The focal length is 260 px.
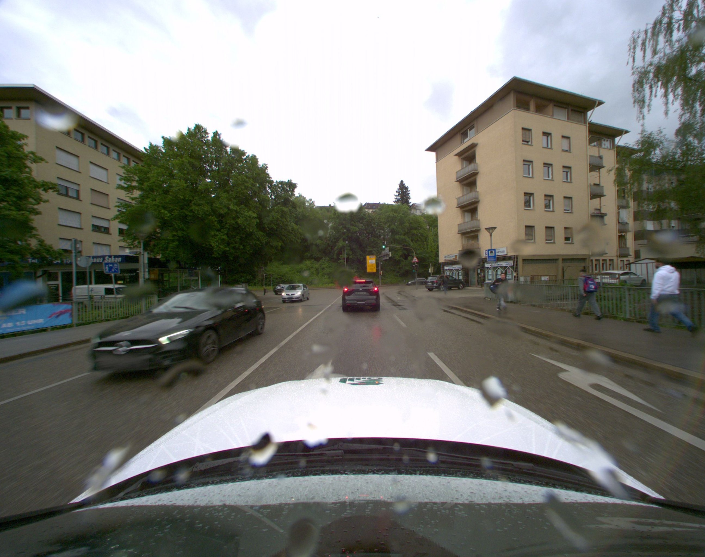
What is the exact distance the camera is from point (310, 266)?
61.8 m

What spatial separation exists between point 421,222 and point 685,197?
52.9 meters

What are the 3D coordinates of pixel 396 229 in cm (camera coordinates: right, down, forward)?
(930, -1116, 6336)

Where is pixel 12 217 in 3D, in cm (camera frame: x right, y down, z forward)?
(-1633, -277, 1248)

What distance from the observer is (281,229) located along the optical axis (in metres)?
24.8

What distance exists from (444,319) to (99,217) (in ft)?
120

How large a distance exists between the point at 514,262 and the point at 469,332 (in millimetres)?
19465

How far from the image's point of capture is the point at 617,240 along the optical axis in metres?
31.2

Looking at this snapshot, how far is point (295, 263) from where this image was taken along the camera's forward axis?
69.1 m

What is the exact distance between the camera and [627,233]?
32.1 metres

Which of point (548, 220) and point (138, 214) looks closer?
point (138, 214)

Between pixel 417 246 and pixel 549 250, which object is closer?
pixel 549 250

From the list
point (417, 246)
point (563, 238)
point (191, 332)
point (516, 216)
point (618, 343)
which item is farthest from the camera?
point (417, 246)

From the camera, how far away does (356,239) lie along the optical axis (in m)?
65.1

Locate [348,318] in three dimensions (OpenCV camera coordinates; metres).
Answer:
(-0.37, 1.60, 10.15)

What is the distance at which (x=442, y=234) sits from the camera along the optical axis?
106 feet

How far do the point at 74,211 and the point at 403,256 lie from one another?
63.4 m

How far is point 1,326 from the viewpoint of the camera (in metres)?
8.26

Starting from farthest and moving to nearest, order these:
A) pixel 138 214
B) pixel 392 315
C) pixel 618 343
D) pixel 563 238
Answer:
1. pixel 563 238
2. pixel 138 214
3. pixel 392 315
4. pixel 618 343

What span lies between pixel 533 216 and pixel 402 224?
44.6 meters

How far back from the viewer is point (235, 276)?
25.8 meters

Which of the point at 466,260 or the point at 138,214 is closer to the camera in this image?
the point at 138,214

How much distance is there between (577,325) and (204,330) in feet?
30.6
